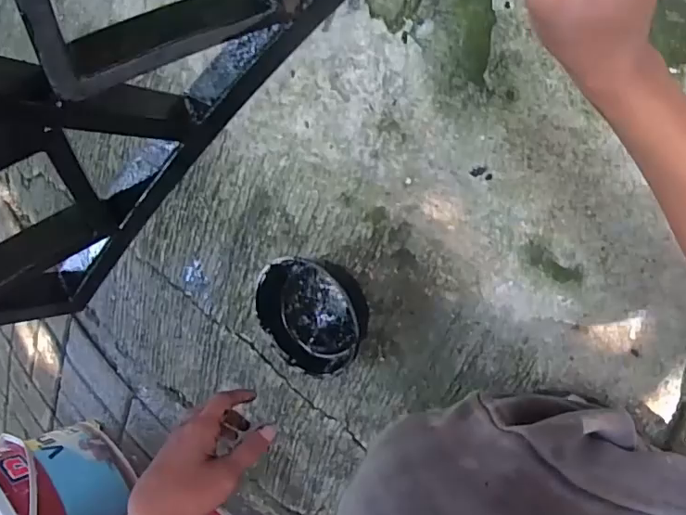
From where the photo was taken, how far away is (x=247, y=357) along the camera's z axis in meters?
0.833

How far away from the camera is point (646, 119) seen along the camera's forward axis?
25.4 centimetres

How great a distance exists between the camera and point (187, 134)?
18.93 inches

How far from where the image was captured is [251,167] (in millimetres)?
736

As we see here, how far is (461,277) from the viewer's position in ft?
1.965

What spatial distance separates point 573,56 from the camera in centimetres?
24.6

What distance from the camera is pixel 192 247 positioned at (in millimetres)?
840
